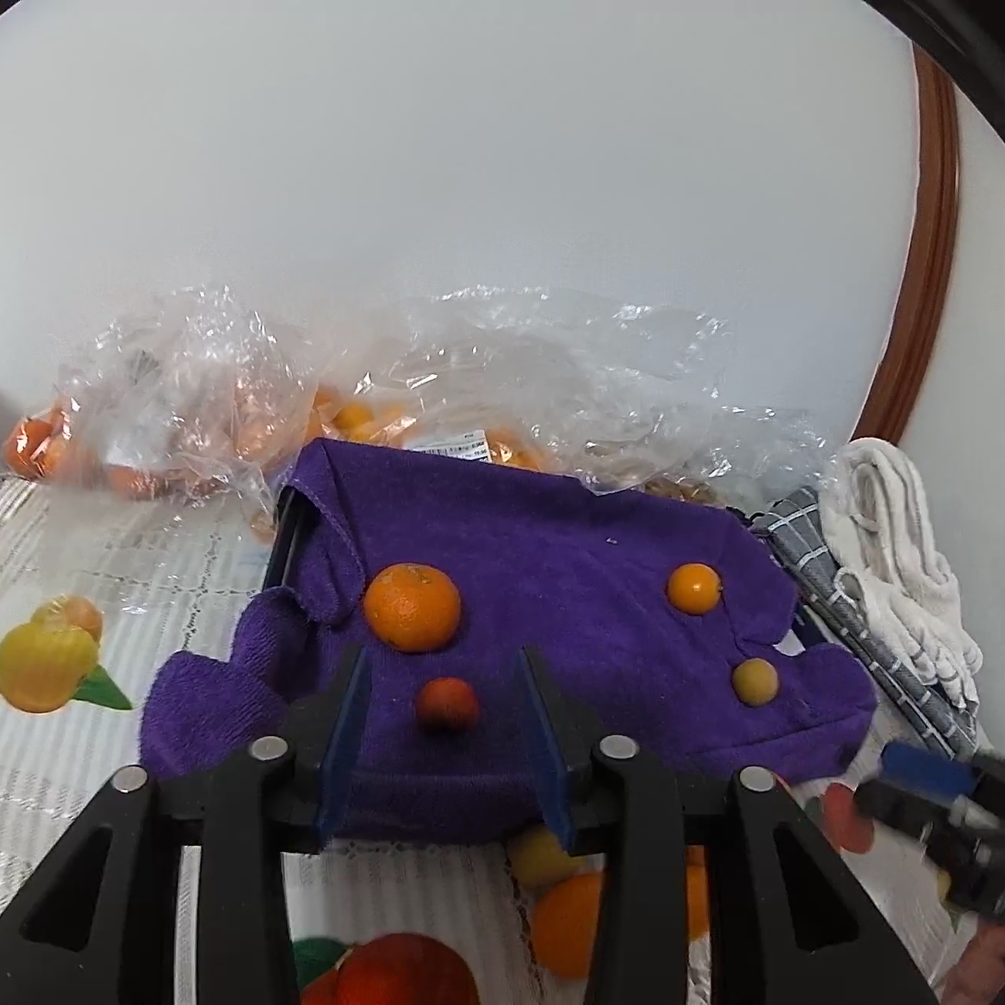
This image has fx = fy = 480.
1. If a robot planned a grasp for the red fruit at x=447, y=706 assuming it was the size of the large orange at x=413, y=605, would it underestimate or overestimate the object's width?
Overestimate.
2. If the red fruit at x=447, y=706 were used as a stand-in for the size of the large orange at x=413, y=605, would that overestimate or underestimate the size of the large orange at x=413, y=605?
Underestimate.
